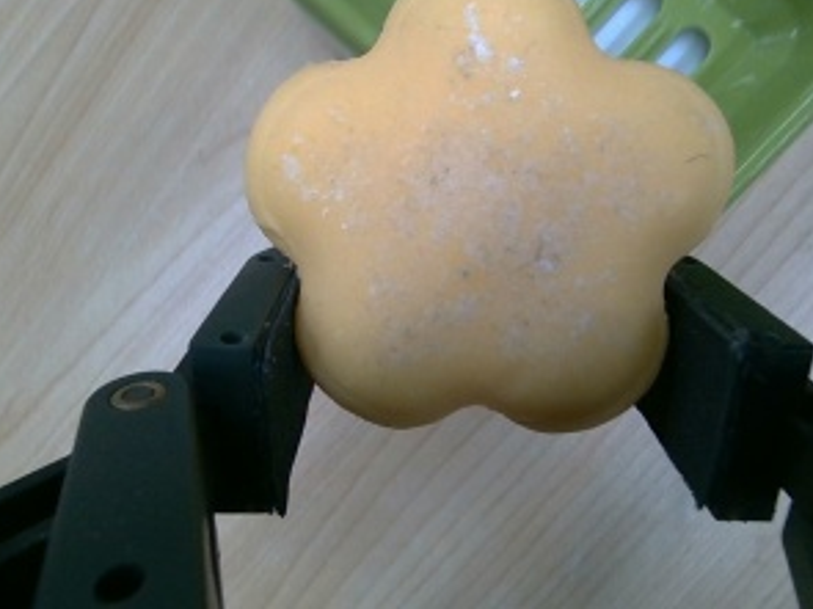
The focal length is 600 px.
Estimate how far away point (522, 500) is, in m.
0.179
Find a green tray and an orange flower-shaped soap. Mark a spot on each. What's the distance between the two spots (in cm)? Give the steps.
Green tray: pixel (762, 20), depth ≈ 14.5 cm
Orange flower-shaped soap: pixel (491, 172), depth ≈ 7.5 cm
Offset in the image plane ≈ 9.1 cm
Depth offset = 14.5 - 7.5 = 7.0 cm
Distance = √(offset in the image plane² + depth offset²) = √(9.1² + 7.0²) = 11.5 cm
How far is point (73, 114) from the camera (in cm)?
18.4
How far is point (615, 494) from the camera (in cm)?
17.7
